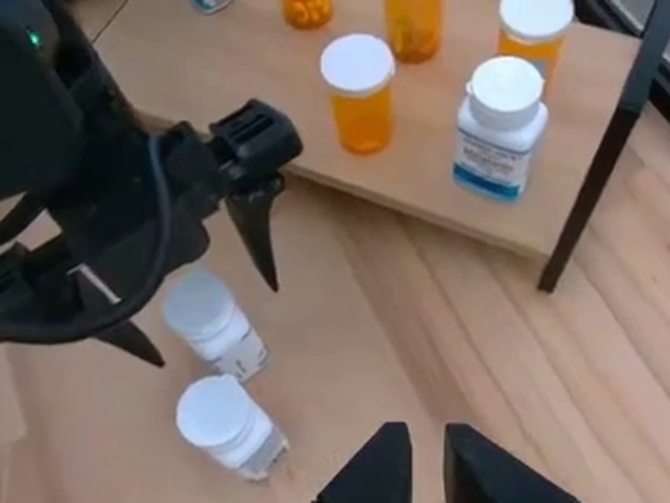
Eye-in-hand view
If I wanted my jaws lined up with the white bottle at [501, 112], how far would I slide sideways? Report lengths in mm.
Right: 59 mm.

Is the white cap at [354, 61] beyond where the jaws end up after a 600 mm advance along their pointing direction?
No.

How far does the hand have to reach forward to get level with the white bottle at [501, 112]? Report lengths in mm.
259 mm.

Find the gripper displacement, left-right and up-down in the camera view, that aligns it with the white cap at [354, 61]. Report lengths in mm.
Left: 22 mm, up: 84 mm.

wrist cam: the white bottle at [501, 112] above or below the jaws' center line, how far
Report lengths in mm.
Up: 55 mm.

